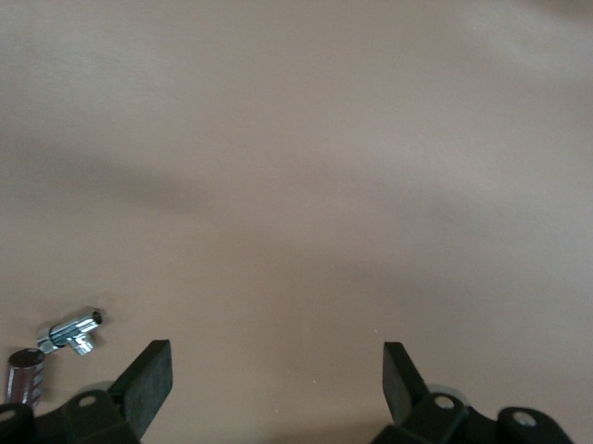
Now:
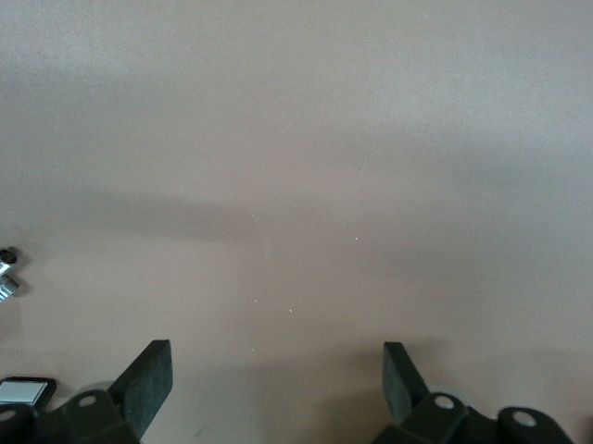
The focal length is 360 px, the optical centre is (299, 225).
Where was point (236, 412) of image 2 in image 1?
out of view
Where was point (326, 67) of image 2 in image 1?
[377, 208]
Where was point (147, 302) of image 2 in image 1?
[200, 364]
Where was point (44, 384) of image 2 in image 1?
hidden
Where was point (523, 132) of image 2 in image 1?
[508, 269]
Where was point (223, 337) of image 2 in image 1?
[255, 398]
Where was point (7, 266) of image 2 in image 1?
[96, 326]
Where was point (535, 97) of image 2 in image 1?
[518, 246]
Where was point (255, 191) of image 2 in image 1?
[306, 288]
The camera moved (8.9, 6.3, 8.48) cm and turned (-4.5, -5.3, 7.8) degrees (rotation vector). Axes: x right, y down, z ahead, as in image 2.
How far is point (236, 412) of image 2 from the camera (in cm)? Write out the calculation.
Match in image 1: out of view, so can't triangulate
Depth ≈ 39.2 cm
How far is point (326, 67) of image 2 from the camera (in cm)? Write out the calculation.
Match in image 1: (377, 208)
Lens distortion: small
Corrected for the turn = (377, 208) rotated by (4.5, 5.3, -7.8) degrees = (408, 166)
Shift in y = 166 − 67 = 99 px
Pixels from centre = 166 − 225 = -59 px
Depth = (focal length × move down − pixels from centre × move ahead) ÷ shift = (360 × 6.3 − (-59) × 8.48) ÷ 99 = (2268 − (-500.32)) ÷ 99 = 2768.32 ÷ 99 = 28.0 cm
